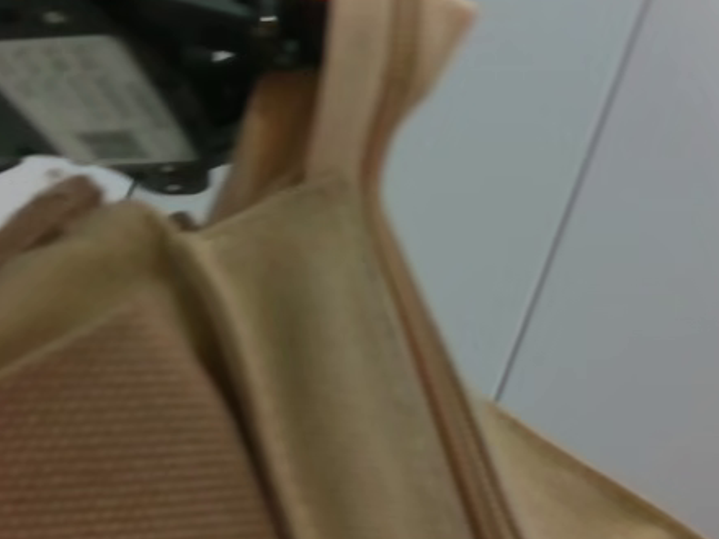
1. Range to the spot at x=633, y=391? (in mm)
Roughly 485 mm.
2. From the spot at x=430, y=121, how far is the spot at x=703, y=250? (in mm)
Roughly 198 mm.
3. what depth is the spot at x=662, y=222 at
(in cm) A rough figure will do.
Roughly 50 cm.
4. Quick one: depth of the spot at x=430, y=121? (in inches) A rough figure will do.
Roughly 24 in.
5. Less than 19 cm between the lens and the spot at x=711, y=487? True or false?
False.
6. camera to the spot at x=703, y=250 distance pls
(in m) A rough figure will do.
Roughly 0.48 m.
